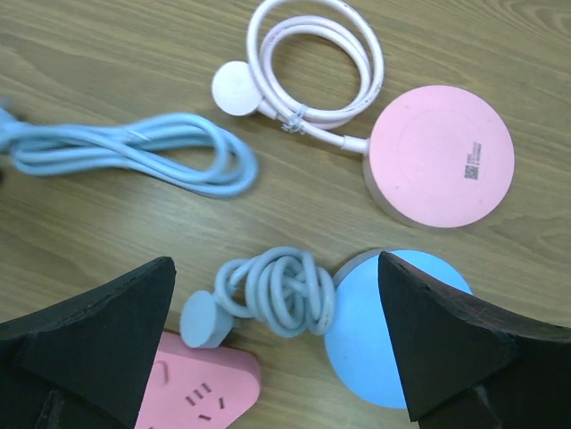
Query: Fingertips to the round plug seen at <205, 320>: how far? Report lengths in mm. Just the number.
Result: 101
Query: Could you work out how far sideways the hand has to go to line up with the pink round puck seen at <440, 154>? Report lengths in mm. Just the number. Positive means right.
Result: 112
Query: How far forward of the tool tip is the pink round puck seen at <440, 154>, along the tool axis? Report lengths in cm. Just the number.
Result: 10.8
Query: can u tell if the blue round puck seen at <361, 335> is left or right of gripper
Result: right
